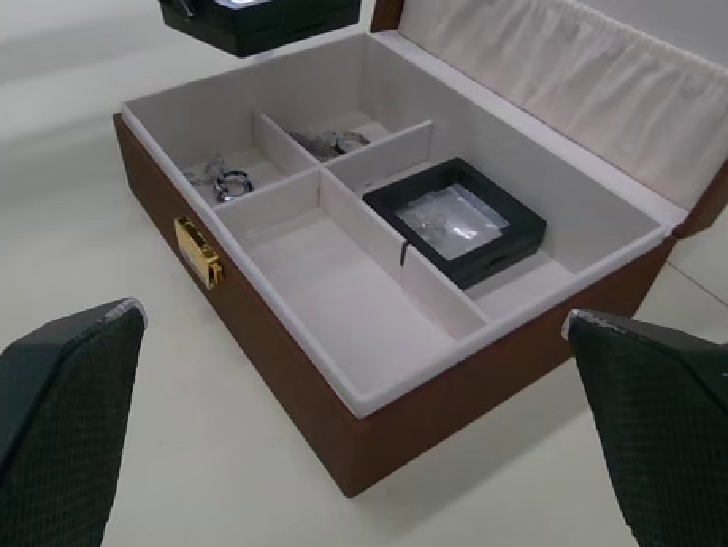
What depth would a depth sensor at the camera report for the spot at pixel (479, 370)? A rough figure will do. -> 234 mm
how far is it the spot at pixel (283, 8) to the spot at pixel (119, 173)
A rough figure will do. -> 157 mm
closer to camera: the spot at pixel (571, 30) or the spot at pixel (126, 357)? -> the spot at pixel (126, 357)
Give the depth of the spot at pixel (283, 8) relative to the camera. A rough figure will do. -> 270 mm
Is the spot at pixel (367, 459) nearer to the camera than the spot at pixel (119, 173), or the other way round? -> the spot at pixel (367, 459)
Check: the spot at pixel (546, 10) nearer than 100 mm to camera? -> nope
Say how far the spot at pixel (571, 30) is from the spot at pixel (479, 370). A rough figure will do. -> 180 mm
